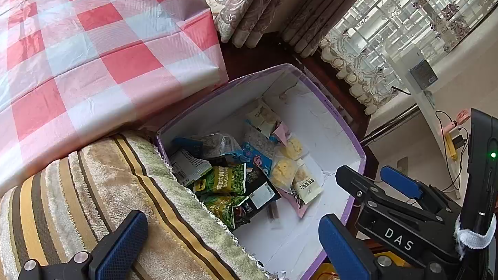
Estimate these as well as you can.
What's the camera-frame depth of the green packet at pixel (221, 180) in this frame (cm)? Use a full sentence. In this image, the depth of the green packet at pixel (221, 180) is roughly 27.7 cm.
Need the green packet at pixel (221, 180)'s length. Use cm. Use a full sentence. The true length of the green packet at pixel (221, 180), not its pixel size, is 6.4 cm.
